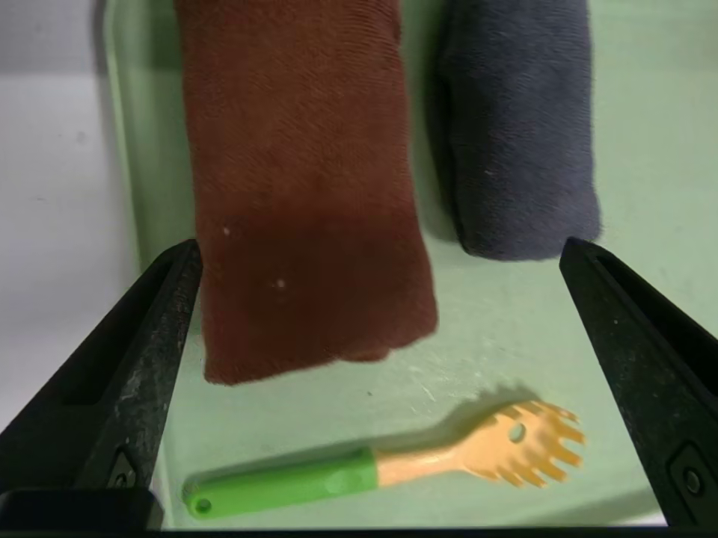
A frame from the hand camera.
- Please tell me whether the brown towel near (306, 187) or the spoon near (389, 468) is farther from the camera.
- Seen from the camera, of the brown towel near (306, 187) and the spoon near (389, 468) the further one is the spoon.
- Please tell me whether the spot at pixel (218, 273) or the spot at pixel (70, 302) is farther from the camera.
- Seen from the camera, of the spot at pixel (218, 273) and the spot at pixel (70, 302) the further one is the spot at pixel (70, 302).
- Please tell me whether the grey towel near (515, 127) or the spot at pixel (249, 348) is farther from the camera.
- Seen from the camera, of the grey towel near (515, 127) and the spot at pixel (249, 348) the further one is the grey towel near (515, 127).
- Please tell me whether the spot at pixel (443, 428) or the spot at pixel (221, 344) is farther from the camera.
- Seen from the camera, of the spot at pixel (443, 428) and the spot at pixel (221, 344) the further one is the spot at pixel (443, 428).
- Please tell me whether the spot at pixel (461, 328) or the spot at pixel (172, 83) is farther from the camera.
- Seen from the camera, of the spot at pixel (461, 328) and the spot at pixel (172, 83) the further one is the spot at pixel (461, 328).
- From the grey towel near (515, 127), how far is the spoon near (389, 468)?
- The straight-line distance between the grey towel near (515, 127) and the spoon near (389, 468) is 14.7 cm.
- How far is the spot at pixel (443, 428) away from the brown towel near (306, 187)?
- As the crow flies, the spot at pixel (443, 428) to the brown towel near (306, 187) is 14.1 cm.
